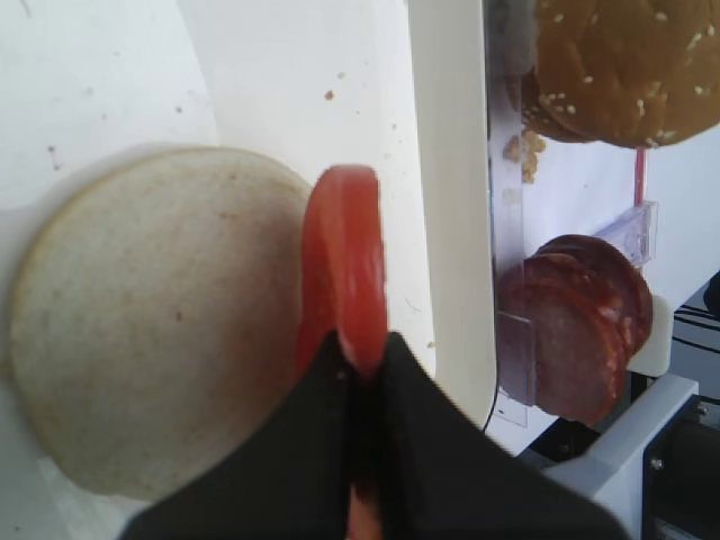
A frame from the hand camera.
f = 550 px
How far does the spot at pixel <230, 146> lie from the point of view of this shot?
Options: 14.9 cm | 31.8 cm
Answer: 14.9 cm
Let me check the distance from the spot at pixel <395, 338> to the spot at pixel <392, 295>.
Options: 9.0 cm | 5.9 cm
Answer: 9.0 cm
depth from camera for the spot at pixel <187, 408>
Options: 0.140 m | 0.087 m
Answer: 0.140 m
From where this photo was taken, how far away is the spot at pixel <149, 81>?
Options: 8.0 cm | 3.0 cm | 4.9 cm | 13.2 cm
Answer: 13.2 cm
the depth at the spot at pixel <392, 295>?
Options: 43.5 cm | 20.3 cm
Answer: 20.3 cm
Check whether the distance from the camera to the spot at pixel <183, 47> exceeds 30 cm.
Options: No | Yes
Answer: No
